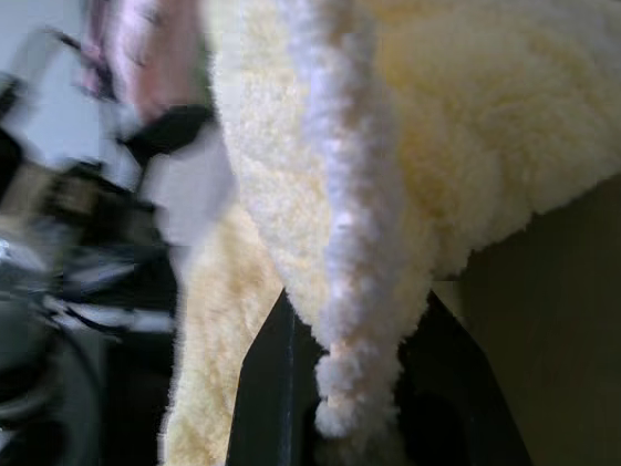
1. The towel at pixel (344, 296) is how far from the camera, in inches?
2.3 in
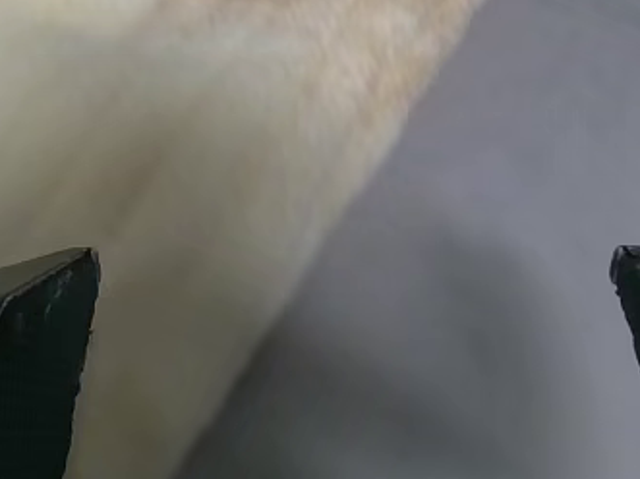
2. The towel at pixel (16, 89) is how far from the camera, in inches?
5.2 in
